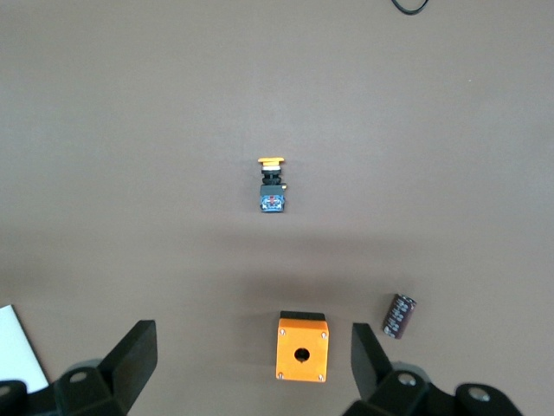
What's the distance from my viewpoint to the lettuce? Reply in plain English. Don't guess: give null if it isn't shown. null
Find the distance between the orange cube and the camera. Reply in plain English. Don't guess: give null if it isn't shown. The orange cube sits about 47.3 centimeters away.
